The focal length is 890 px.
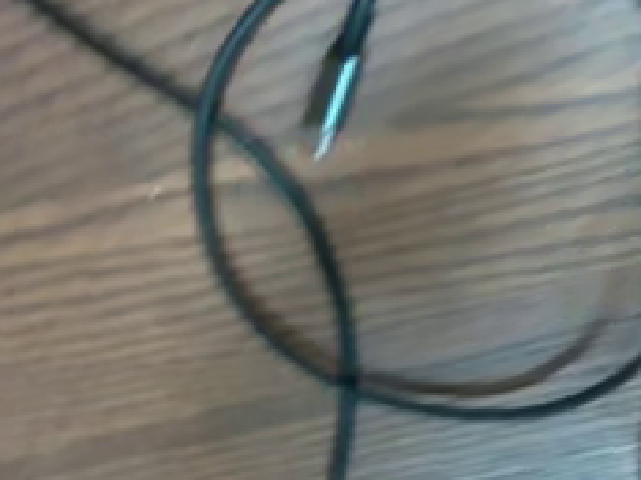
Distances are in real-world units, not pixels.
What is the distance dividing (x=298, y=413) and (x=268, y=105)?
9.4 cm

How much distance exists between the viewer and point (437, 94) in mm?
253

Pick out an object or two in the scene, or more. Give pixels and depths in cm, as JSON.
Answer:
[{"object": "silver-tipped plug", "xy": [331, 99], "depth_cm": 25.9}]

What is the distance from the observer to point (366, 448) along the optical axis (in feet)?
0.92

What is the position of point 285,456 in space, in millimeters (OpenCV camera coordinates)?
(-10, 69, 287)

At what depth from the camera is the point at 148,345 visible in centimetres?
28.8

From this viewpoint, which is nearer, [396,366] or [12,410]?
[396,366]

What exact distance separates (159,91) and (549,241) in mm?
119

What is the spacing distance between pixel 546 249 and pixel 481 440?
6.5 cm

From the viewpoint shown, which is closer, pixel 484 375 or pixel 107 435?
pixel 484 375

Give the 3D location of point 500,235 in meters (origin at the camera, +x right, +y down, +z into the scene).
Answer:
(0.053, -0.001, 0.258)

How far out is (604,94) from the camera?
24.3cm

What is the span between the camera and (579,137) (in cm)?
24.7

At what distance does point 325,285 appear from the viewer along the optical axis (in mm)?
272

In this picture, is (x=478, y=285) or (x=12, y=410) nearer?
(x=478, y=285)

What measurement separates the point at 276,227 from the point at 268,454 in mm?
73

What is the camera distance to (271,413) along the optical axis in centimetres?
28.4

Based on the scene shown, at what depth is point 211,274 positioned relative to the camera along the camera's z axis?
0.28 m
